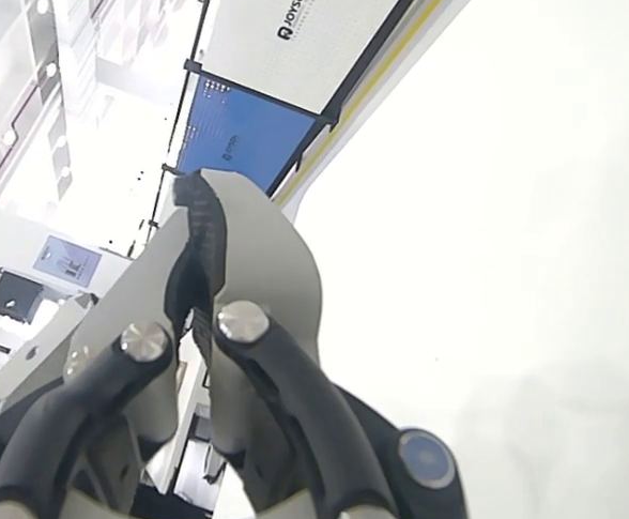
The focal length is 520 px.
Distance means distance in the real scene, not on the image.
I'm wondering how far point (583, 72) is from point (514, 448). 18.2 centimeters
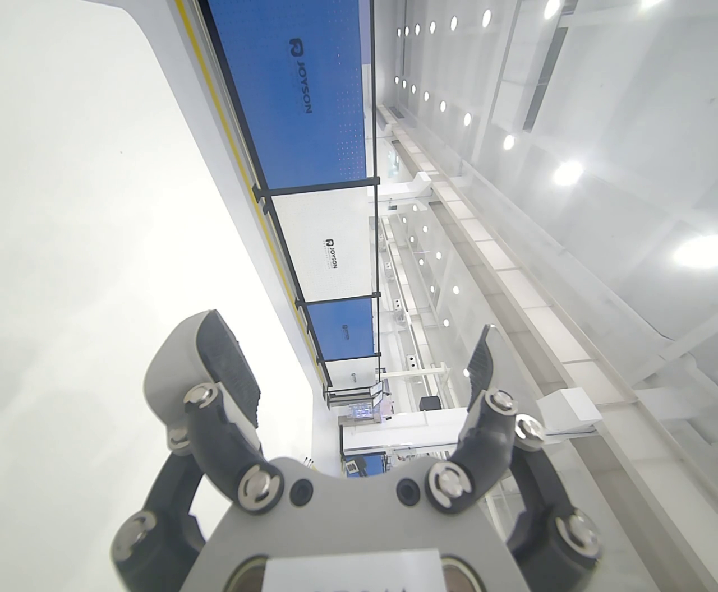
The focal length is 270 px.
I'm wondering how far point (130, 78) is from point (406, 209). 846.1 centimeters
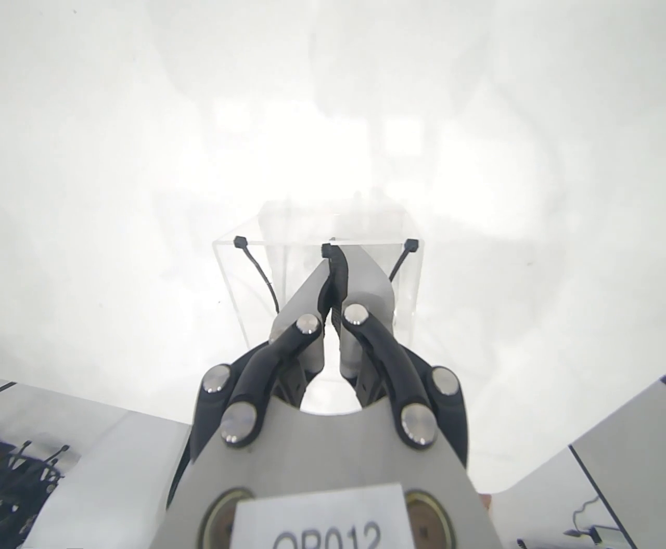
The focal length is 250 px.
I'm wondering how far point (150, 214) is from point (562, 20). 22.4 centimeters
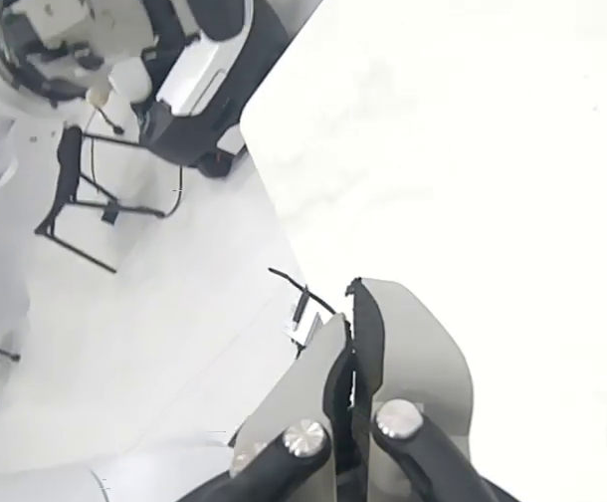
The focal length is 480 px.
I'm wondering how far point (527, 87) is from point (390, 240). 15.7 centimeters
